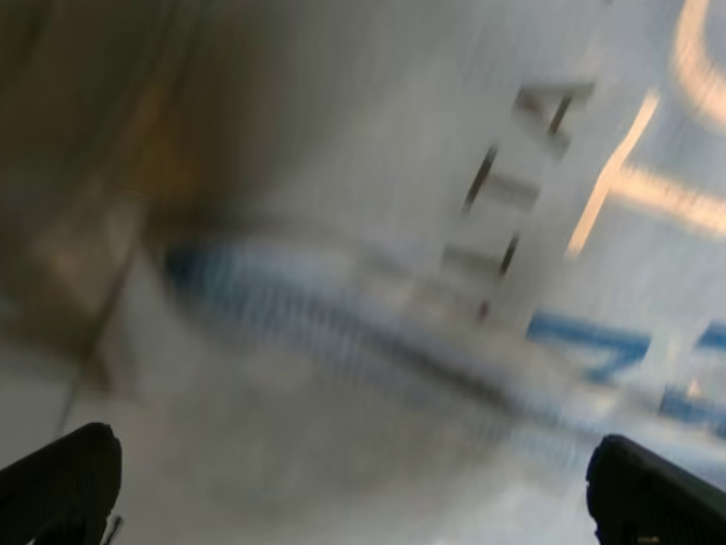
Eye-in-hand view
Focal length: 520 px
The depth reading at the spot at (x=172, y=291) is 10 cm.
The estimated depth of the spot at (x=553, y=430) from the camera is 13 cm.
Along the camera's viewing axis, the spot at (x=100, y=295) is 10 cm out.
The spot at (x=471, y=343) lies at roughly 12 cm from the camera.
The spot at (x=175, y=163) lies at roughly 9 cm from the camera.
